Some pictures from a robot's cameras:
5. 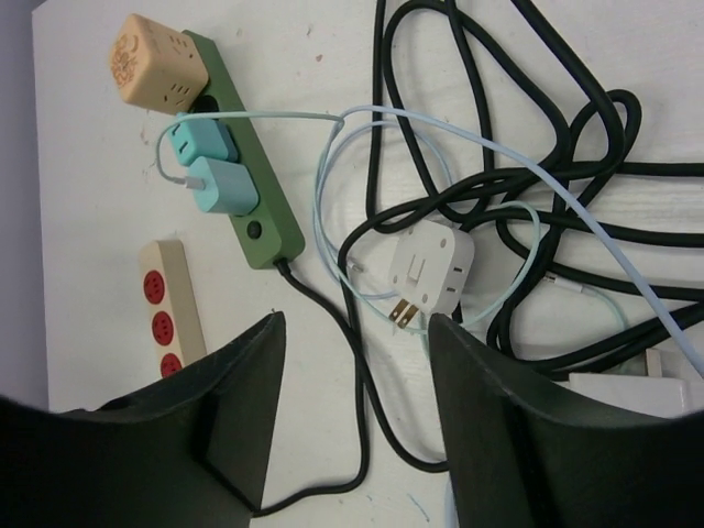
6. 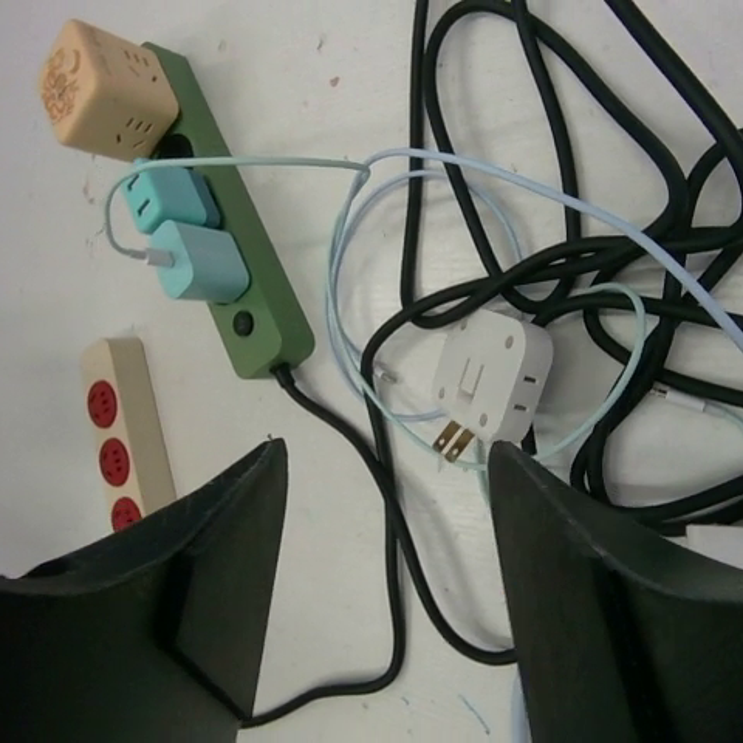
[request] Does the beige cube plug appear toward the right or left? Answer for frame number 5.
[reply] left
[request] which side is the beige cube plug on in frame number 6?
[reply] left
